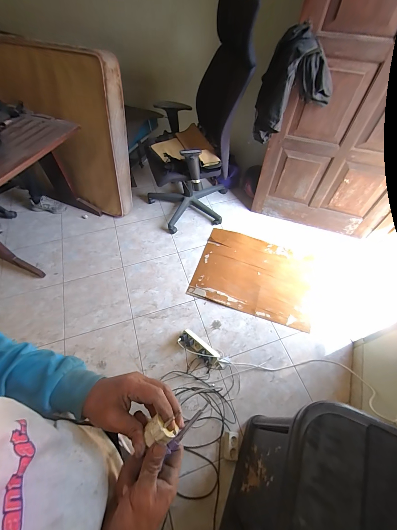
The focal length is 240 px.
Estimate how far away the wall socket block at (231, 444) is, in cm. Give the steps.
Endpoints: (230, 431), (230, 461)
Physical span: about 14.0 cm
Span in the image = 461 - 431 = 30 px
Distance from the camera = focal length * physical span / span in the image = 240 * 14.0 / 30 = 112.0 cm
